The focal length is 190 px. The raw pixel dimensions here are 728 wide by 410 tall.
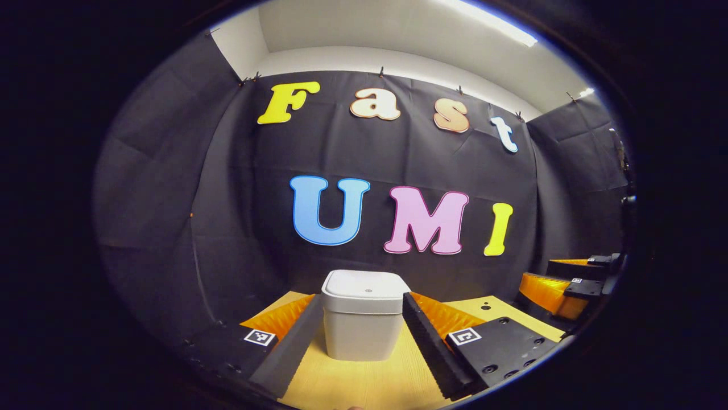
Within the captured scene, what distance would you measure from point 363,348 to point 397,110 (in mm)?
1036

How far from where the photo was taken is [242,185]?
69.7cm

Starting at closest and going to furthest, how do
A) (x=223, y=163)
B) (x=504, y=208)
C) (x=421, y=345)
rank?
(x=421, y=345) → (x=223, y=163) → (x=504, y=208)

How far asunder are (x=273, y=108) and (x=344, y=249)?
0.855 metres

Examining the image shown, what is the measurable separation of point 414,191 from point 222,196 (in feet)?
2.814

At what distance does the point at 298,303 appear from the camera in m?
0.126

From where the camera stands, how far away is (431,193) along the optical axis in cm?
72.4

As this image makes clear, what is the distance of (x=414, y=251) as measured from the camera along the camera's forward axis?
0.746 metres

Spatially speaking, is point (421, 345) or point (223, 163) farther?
point (223, 163)

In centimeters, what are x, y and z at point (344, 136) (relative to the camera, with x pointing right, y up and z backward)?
(-8.5, 37.7, -72.9)

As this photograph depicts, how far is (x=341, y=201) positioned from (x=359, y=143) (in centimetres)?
29.7

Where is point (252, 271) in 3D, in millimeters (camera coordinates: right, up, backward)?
(-560, -338, -746)

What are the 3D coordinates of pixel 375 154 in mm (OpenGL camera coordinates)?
(45, 275, -727)

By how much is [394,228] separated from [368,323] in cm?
46.2

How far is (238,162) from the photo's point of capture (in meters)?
0.677

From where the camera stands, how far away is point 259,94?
2.184 feet

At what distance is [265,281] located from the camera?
76.4 centimetres

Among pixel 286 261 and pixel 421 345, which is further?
pixel 286 261

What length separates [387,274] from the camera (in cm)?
50.9

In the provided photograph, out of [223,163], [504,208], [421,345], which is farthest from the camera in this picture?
[504,208]

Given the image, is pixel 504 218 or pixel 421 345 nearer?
pixel 421 345

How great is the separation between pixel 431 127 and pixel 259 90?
0.965 metres

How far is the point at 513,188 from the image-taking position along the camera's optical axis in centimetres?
71.6
